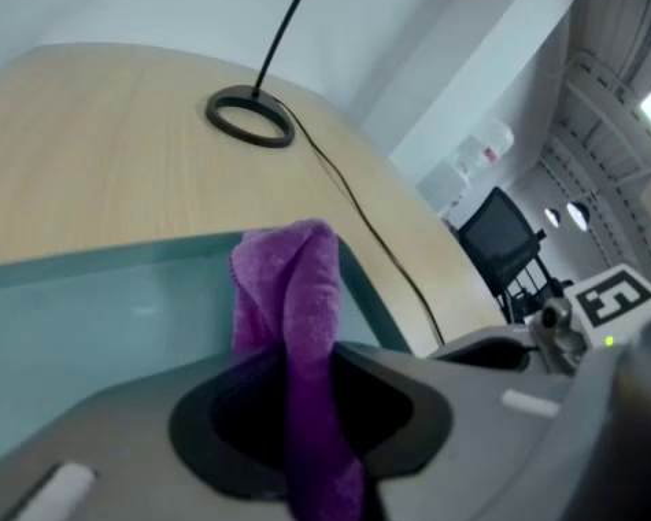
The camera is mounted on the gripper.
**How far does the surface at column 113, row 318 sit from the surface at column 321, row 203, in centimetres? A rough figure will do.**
22 centimetres

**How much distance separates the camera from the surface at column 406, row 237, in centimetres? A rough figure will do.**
32 centimetres

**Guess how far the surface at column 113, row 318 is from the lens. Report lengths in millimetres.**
73 millimetres

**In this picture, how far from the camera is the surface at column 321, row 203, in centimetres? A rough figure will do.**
24 centimetres

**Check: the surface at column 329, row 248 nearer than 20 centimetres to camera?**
yes

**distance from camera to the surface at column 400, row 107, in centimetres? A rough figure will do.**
73 centimetres

